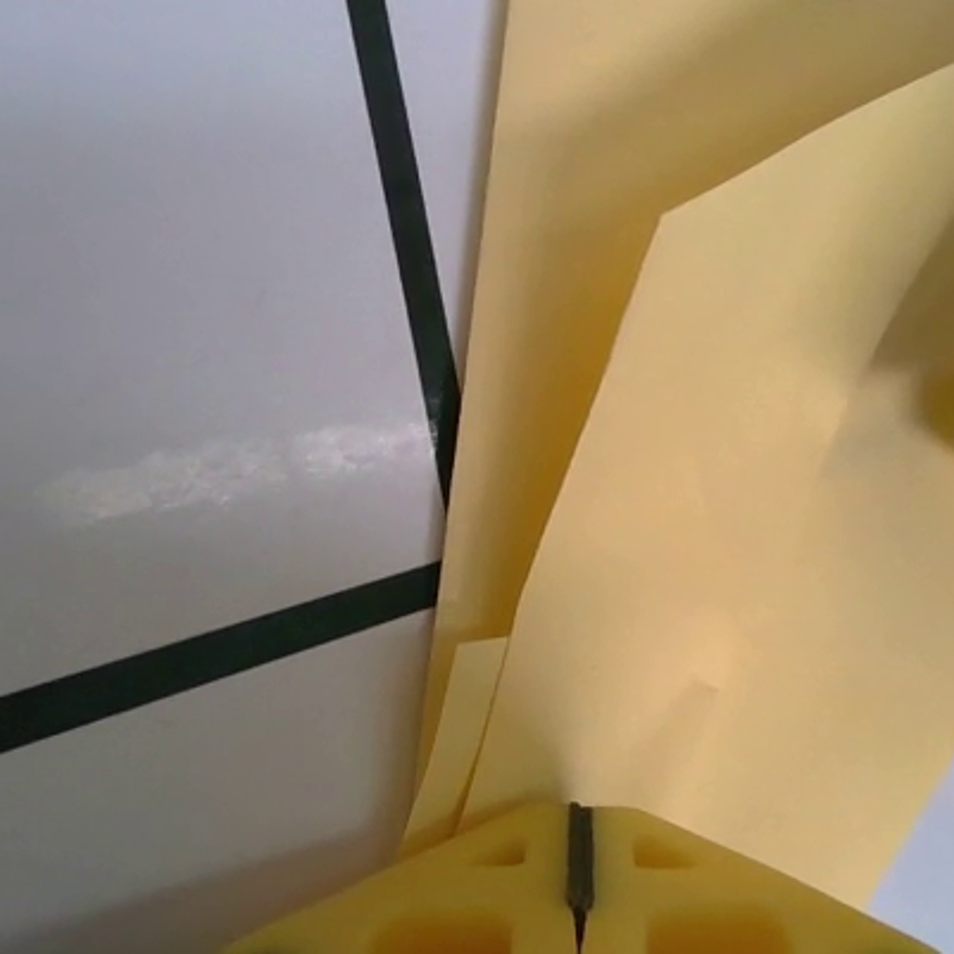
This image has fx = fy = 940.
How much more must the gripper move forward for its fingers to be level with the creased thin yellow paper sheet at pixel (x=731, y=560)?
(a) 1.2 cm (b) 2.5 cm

(b)

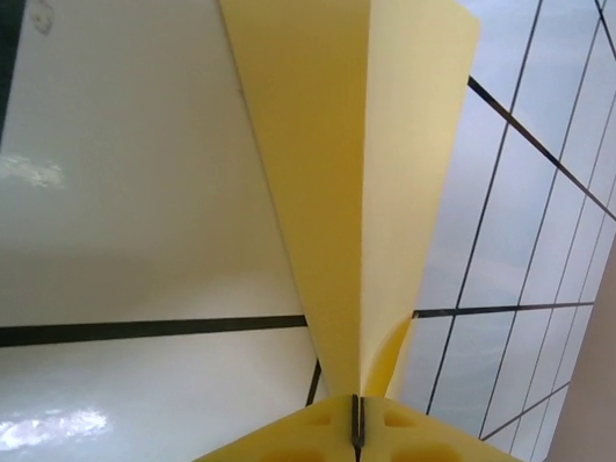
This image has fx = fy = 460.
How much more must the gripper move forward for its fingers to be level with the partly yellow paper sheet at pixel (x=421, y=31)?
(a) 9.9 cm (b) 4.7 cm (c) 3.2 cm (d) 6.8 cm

(a)

